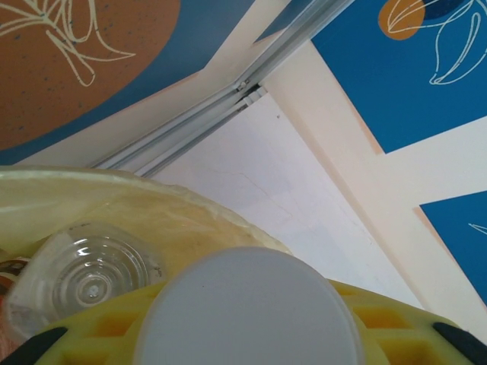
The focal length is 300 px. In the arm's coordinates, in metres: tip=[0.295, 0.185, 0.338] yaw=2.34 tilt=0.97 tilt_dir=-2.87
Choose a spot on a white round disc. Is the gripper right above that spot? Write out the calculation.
White round disc: pixel (255, 300)
Where the gripper would land: (90, 296)
Gap right in the image ≈ -0.023 m (as if seen from straight overhead; perspective puts the point's pixel right of the landing spot)
Gap up in the image ≈ -0.002 m
Image right, in the arm's axes = (cos(yaw), sin(yaw)) = (cos(2.34), sin(2.34)) = (-0.696, 0.718)
Image up, in the arm's axes = (-sin(yaw), cos(yaw)) = (-0.718, -0.696)
Move = gap right × image right + gap up × image up = -0.023 × (-0.696, 0.718) + (-0.002) × (-0.718, -0.696) = (0.017, -0.015) m
Target = tip + move = (0.295, 0.185) + (0.017, -0.015) = (0.312, 0.170) m
Length of the move = √(0.017² + (-0.015)²) = 0.023 m
Lined up (within 0.02 m)? 0.023 ≥ 0.02, so no
